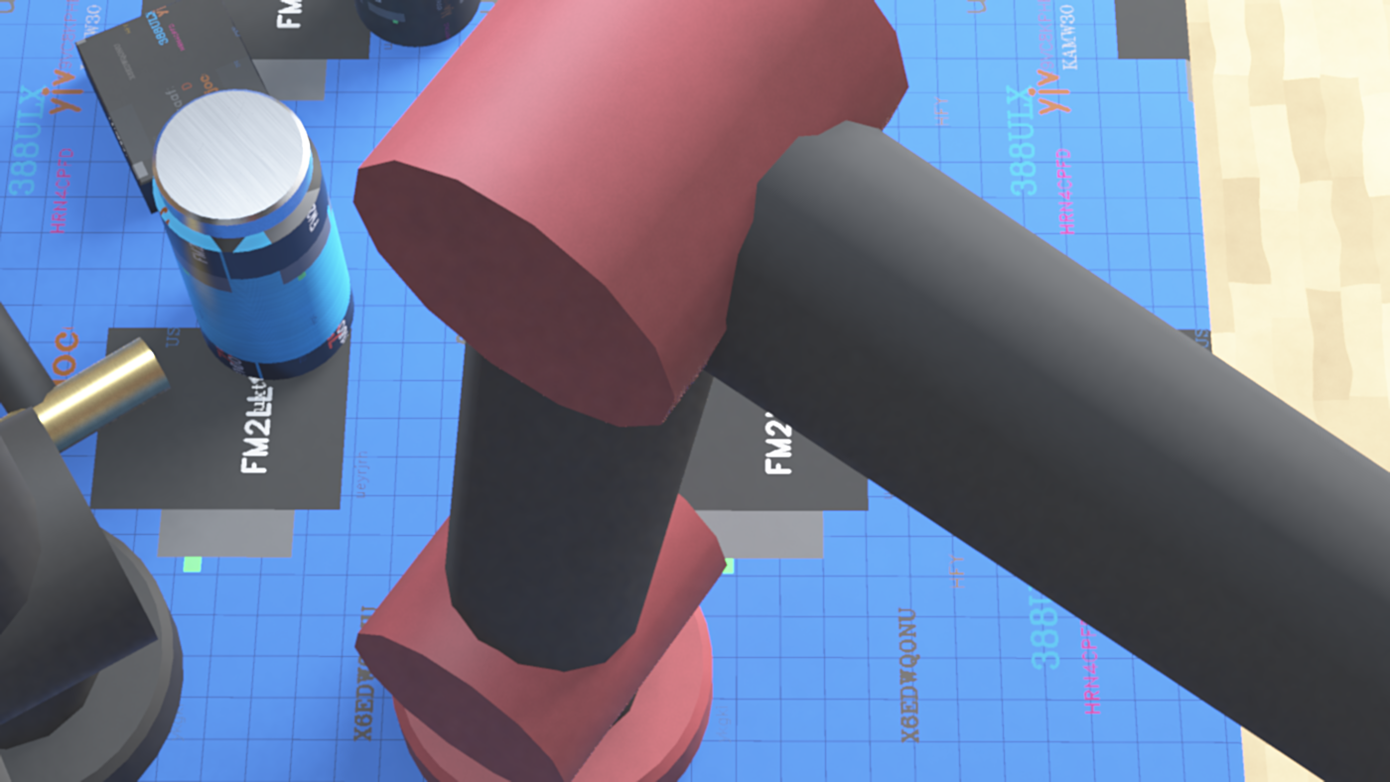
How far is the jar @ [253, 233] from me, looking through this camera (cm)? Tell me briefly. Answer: The camera is separated from the jar @ [253, 233] by 124 centimeters.
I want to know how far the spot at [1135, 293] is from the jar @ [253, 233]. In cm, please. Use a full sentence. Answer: From the spot at [1135, 293] to the jar @ [253, 233] it is 41 centimeters.
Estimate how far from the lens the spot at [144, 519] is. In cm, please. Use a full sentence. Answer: The distance between the lens and the spot at [144, 519] is 133 centimeters.
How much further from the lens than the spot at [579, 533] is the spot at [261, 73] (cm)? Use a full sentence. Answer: From the viewpoint, the spot at [261, 73] is farther than the spot at [579, 533] by approximately 44 centimeters.
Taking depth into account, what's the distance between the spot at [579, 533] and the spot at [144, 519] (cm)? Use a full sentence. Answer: The direct distance between the spot at [579, 533] and the spot at [144, 519] works out to 40 centimeters.
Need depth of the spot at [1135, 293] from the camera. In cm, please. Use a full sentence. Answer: The camera is separated from the spot at [1135, 293] by 138 centimeters.
